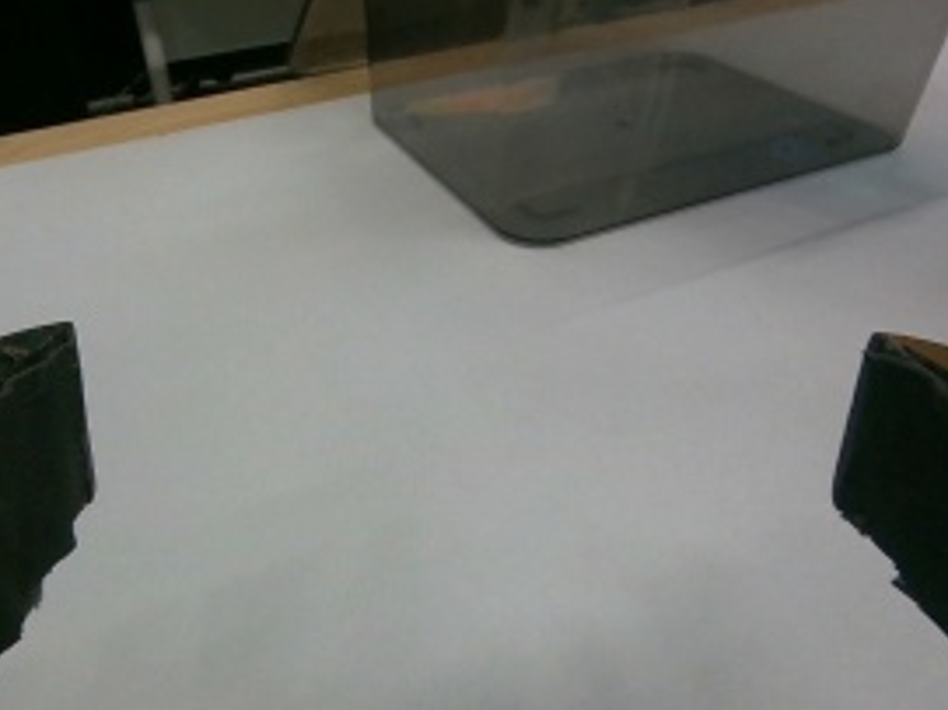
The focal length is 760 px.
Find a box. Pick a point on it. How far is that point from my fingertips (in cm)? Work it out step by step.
Where the fingertips would meet: pixel (456, 379), depth ≈ 11.4 cm
Box: pixel (634, 57), depth ≈ 26.9 cm
Ahead = object depth − fingertip depth = 26.9 − 11.4 = 15.5 cm
Right of the fingertips ≈ 7.7 cm
Down from the fingertips ≈ -10.4 cm
Straight-line distance = √(ahead² + right² + down²) = √(15.5² + 7.7² + (-10.4)²) = 20.2 cm
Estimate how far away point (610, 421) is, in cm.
22.9
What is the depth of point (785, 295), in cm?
27.6
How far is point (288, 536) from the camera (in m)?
0.20
